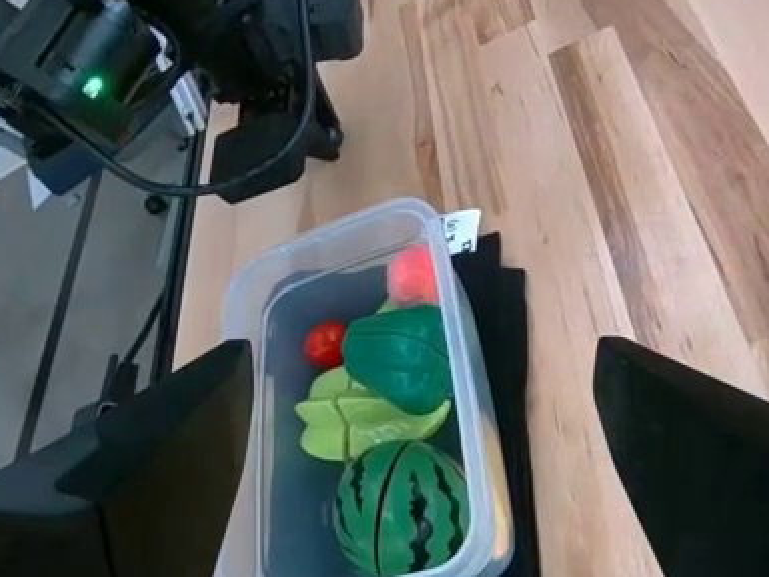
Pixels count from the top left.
Query: Does aligning the hand with the small white tag seen at 459,221 involve moving right?
Result: Yep.
Query: How far ahead of the fingertips is the small white tag seen at 459,221, measured along the gripper's pointing direction? Tell me briefly.
Result: Something like 27.9 centimetres.
